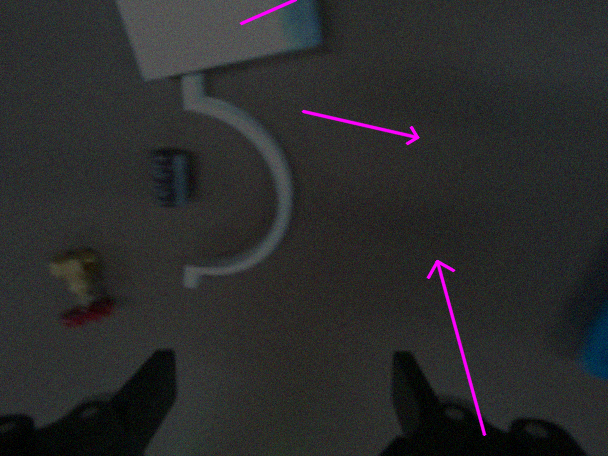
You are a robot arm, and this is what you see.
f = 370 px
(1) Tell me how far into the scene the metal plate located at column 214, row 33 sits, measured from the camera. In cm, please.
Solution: Depth: 24.8 centimeters.
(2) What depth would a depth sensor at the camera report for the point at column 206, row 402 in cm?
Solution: Approximately 47.5 centimeters.
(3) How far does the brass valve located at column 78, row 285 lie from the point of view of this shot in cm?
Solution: The depth is 37.2 centimeters.
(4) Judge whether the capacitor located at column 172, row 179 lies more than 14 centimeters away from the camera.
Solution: yes
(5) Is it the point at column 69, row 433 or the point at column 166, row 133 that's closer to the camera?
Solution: I'd say the point at column 69, row 433.
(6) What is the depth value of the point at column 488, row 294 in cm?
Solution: About 37.9 centimeters from the camera.
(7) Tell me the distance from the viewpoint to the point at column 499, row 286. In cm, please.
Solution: I'd say 37.4 centimeters.
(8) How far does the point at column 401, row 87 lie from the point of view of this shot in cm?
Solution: Roughly 29.4 centimeters.
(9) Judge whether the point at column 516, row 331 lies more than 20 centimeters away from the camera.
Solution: yes
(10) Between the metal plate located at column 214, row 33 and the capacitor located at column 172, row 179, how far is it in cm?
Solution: About 12.0 centimeters.
